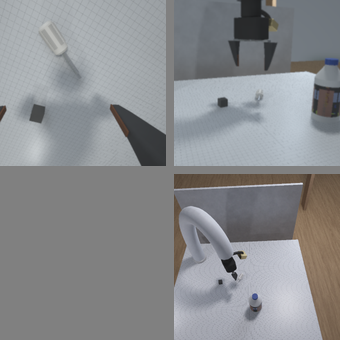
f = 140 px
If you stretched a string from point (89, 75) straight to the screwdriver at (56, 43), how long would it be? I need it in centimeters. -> 8.0 cm.
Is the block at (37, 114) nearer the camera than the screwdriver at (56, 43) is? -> No.
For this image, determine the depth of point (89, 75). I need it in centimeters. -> 23.2 cm.
